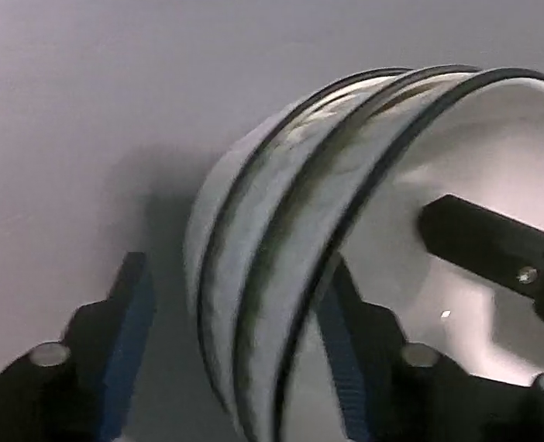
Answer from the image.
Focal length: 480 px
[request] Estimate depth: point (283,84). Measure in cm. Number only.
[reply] 16.5
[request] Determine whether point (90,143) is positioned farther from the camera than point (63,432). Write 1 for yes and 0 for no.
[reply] 1
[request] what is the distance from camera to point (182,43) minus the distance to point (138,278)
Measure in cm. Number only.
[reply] 3.7
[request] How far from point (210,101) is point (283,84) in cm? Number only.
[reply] 2.8
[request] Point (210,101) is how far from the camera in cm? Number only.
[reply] 15.5
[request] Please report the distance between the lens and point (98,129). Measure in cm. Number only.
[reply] 14.2
